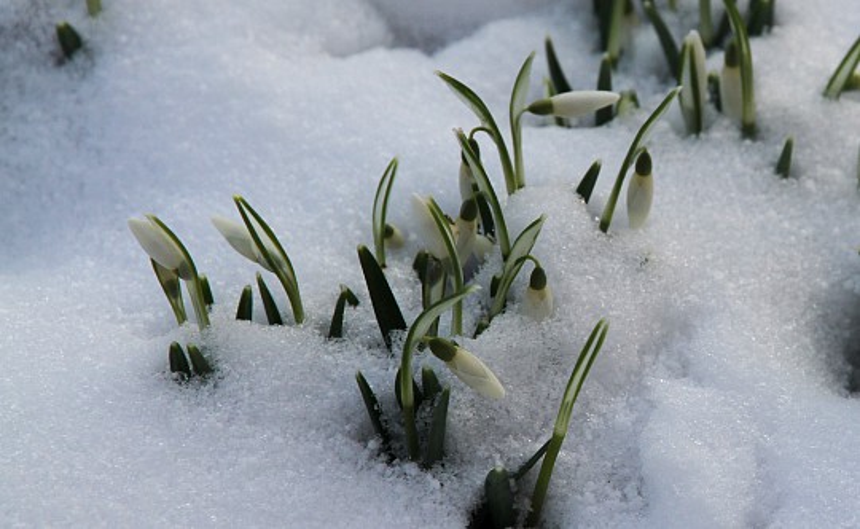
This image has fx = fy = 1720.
[request] How far into the scene is the white flower bud at (574, 104), counting from the camera? Roughly is fine.
[reply] 0.66 m.
[request] From this vantage point, how far off is the snowdrop flower at (693, 82)? Roughly is fine.
[reply] 0.74 m.
[request] how far apart the clump of snowdrop at (171, 266) and the snowdrop flower at (693, 82)
Roughly is fine.
[reply] 0.24 m.
[request] what depth is the blade-shaped leaf at (633, 156) at
Roughly is fine.
[reply] 0.66 m.
